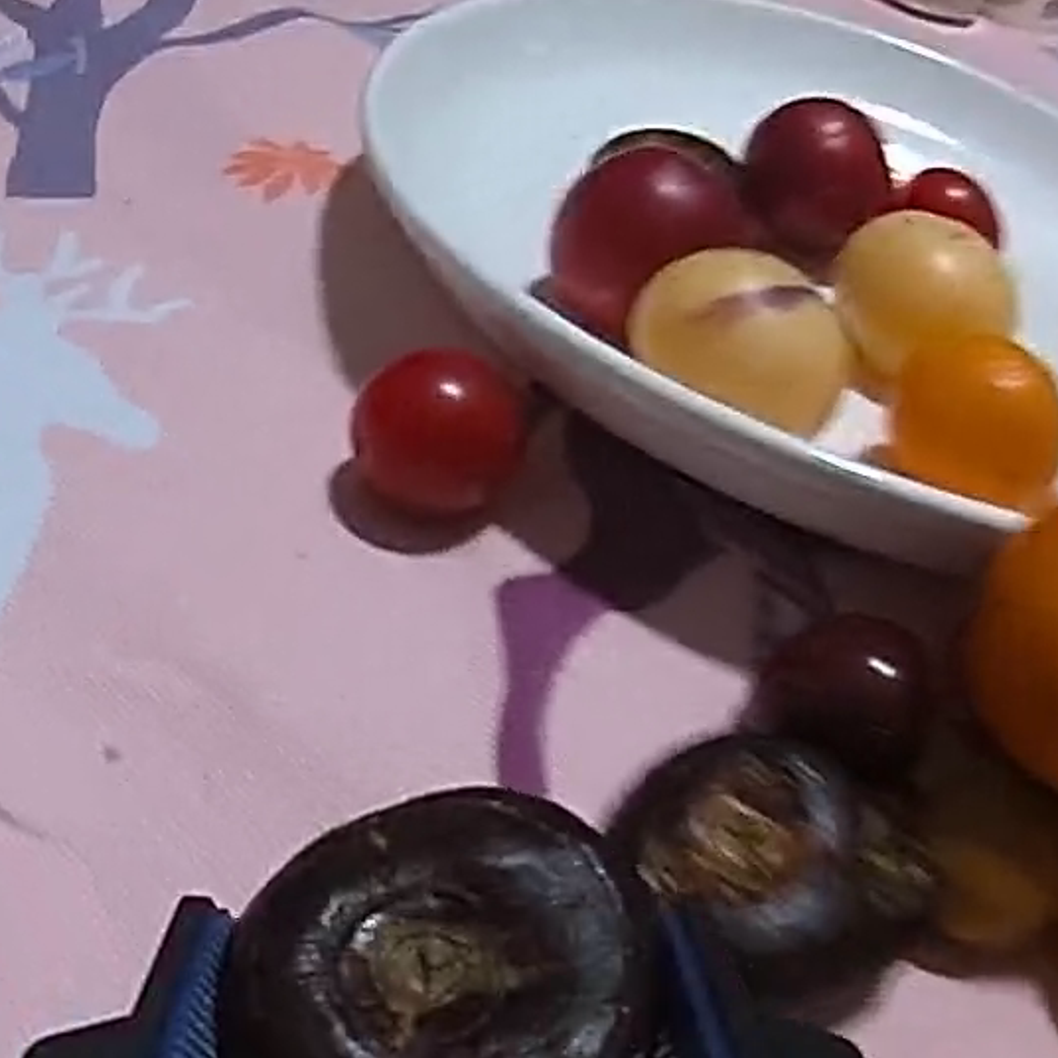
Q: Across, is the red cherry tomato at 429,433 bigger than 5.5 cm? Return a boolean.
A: False
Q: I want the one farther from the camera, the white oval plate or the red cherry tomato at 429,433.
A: Measured from the camera, the farther of the white oval plate and the red cherry tomato at 429,433 is the white oval plate.
